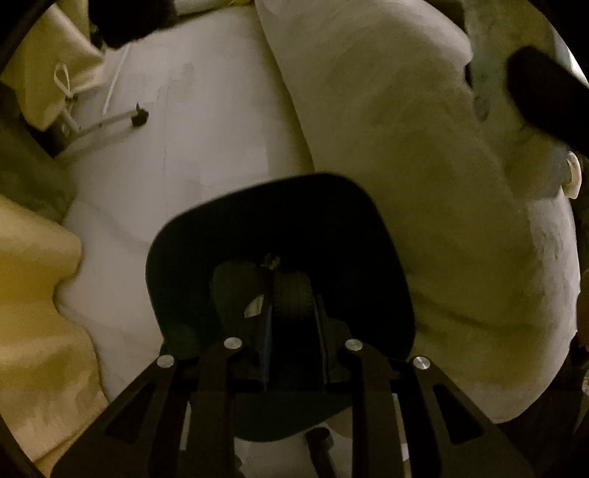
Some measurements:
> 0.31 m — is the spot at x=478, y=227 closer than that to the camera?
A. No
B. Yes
B. Yes
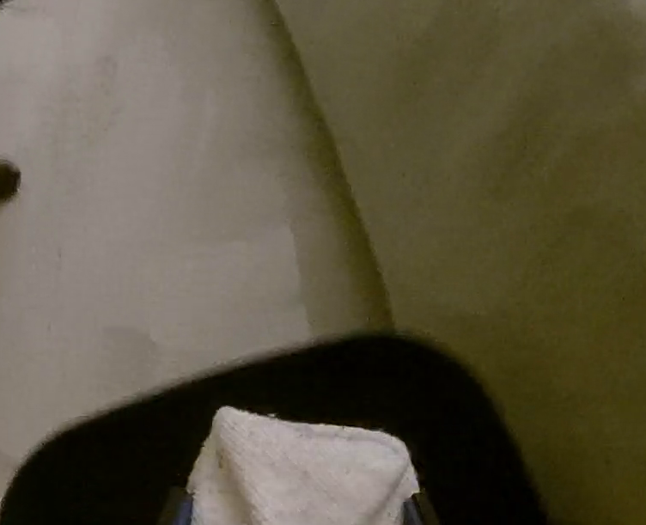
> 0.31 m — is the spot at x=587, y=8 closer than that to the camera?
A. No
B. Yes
B. Yes
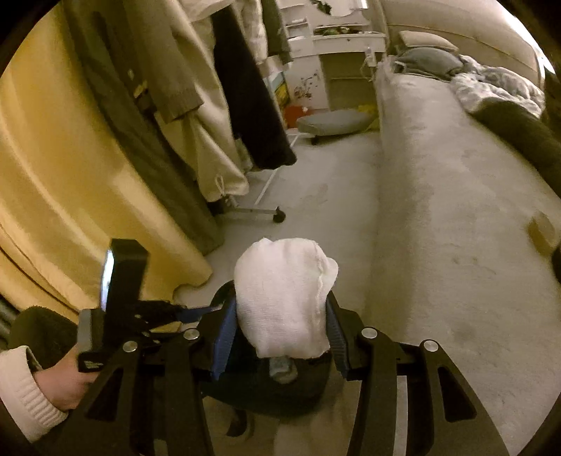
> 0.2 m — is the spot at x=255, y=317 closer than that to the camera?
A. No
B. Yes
B. Yes
